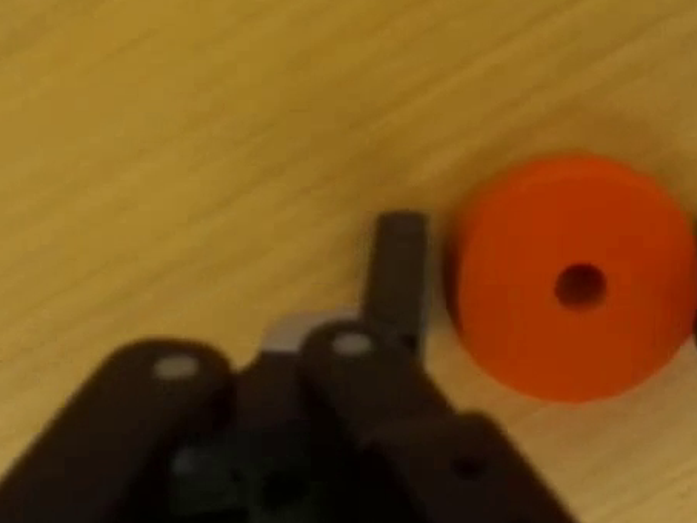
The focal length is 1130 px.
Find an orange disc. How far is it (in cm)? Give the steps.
Location: (571, 249)
Edge pixels: (573, 153), (573, 403)
Apparent size = 403 − 153 = 250 px
True size ≈ 3.5 cm
Distance from the camera = focal length × true size / apparent size = 1130 × 3.5 / 250 = 15.8 cm
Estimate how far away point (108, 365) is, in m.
0.120
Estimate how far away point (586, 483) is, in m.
0.174
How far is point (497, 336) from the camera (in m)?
0.154
